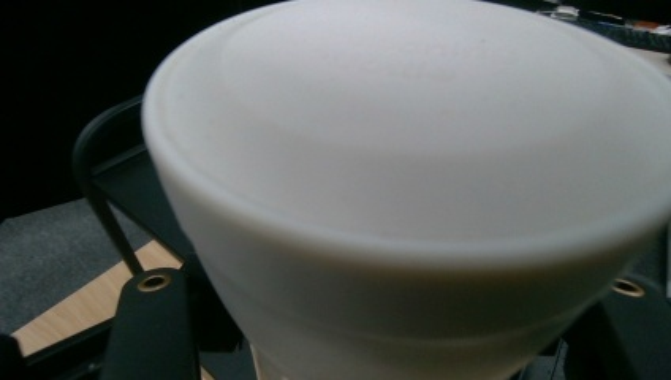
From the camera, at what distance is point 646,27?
131.2cm

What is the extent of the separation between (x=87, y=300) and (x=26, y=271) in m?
1.05

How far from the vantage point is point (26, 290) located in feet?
3.88

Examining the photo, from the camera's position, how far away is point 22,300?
1.16m

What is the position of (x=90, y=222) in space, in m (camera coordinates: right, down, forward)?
(-1.007, 0.130, 1.412)

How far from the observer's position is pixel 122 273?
54.2 centimetres

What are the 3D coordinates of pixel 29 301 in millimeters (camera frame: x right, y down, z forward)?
(-1029, 373, 1151)

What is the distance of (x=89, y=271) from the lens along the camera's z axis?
4.110 ft

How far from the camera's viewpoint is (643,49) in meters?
1.17

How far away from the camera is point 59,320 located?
1.581 feet

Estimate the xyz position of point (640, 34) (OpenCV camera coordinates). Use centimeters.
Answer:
(113.4, -58.2, 126.7)

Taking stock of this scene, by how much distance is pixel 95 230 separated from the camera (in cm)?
138.8

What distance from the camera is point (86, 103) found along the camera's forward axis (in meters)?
1.27
